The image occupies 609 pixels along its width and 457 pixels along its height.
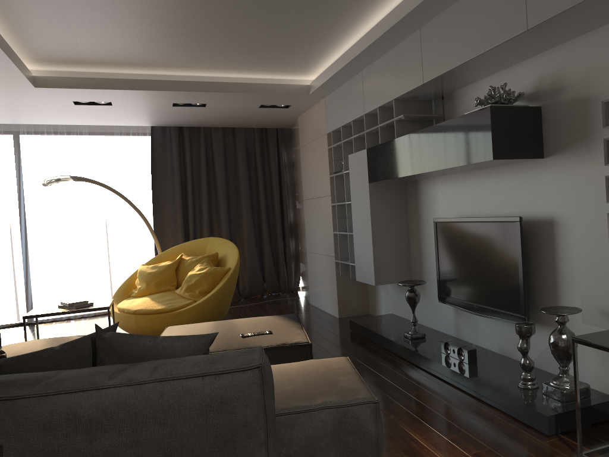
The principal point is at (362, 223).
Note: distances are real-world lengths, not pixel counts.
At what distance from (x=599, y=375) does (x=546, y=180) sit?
1.17m

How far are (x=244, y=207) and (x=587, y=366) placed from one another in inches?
221

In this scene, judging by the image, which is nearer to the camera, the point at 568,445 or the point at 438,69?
the point at 568,445

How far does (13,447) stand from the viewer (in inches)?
66.5

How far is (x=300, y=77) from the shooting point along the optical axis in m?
5.68

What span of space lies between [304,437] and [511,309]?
1.76 metres

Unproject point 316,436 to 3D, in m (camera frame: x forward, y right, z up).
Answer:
(2.21, -0.19, -0.90)

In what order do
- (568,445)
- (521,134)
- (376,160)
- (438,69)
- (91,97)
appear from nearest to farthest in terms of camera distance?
1. (568,445)
2. (521,134)
3. (438,69)
4. (376,160)
5. (91,97)

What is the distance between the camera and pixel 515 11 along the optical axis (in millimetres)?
2818

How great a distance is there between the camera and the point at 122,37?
413 cm

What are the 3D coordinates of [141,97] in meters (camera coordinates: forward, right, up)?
(5.37, -2.27, 1.29)

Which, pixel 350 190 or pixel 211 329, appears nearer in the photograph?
pixel 211 329

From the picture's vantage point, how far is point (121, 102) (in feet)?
18.1

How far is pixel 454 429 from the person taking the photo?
2.82m

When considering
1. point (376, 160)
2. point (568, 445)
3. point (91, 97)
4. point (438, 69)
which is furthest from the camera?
point (91, 97)

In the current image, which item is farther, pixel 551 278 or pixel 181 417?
pixel 551 278

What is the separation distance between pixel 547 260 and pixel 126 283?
467 cm

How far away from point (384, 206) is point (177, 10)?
2375 millimetres

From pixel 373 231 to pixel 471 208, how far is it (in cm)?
117

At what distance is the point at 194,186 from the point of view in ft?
24.3

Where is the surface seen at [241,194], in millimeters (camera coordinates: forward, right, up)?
(7622, -1752, 422)

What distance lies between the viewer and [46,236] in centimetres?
680

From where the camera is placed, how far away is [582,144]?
2942 mm
